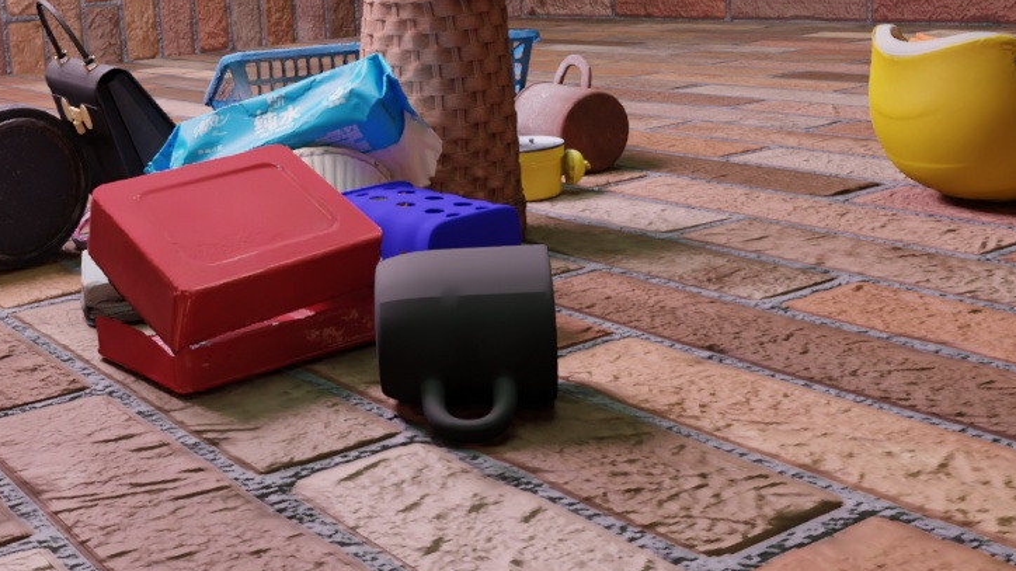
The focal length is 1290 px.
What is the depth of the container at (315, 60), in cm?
151.1
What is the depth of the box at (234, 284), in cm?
81.6
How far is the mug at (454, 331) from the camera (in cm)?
69.4
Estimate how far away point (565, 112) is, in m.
1.337
